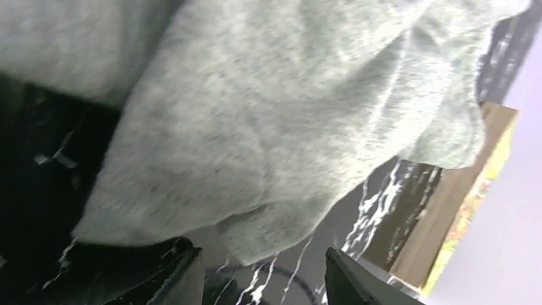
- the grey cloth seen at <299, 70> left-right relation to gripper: Right
